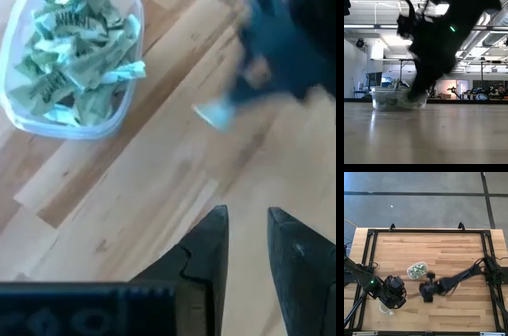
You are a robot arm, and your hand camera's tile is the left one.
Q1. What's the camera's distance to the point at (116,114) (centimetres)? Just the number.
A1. 25.0

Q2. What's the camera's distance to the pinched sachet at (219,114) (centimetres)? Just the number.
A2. 29.1

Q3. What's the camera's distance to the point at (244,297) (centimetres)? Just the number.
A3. 25.8

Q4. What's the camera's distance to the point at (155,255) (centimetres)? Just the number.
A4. 26.6

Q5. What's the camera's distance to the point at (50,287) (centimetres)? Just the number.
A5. 3.8

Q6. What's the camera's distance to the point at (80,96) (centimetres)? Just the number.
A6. 25.8

